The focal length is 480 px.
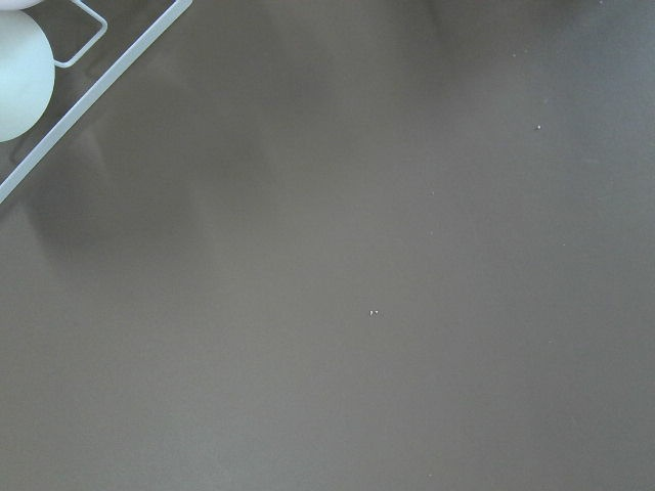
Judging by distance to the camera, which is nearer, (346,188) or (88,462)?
(346,188)

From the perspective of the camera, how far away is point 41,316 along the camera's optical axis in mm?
360

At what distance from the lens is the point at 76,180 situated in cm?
35.2

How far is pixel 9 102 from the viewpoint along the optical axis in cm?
25.3

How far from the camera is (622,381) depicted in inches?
13.68

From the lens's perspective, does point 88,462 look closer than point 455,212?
No

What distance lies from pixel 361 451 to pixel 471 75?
28.6 centimetres

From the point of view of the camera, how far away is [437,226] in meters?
0.344

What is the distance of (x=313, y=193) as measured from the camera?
34.6cm

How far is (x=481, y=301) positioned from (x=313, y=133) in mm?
172

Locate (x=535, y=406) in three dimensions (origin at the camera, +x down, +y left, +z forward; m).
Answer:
(0.117, -0.153, 0.351)

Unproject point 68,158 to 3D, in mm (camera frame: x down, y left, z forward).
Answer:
(-67, 192, 351)

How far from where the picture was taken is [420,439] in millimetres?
356

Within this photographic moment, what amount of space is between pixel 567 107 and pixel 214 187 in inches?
10.14

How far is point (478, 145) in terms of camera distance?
338 mm

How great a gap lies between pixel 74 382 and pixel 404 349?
0.828 feet

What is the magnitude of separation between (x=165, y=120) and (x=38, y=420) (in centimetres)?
25.1

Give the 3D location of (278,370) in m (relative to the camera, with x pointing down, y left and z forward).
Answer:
(0.092, 0.037, 0.356)

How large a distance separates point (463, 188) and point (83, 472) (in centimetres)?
36.1

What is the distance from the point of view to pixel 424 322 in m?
0.349
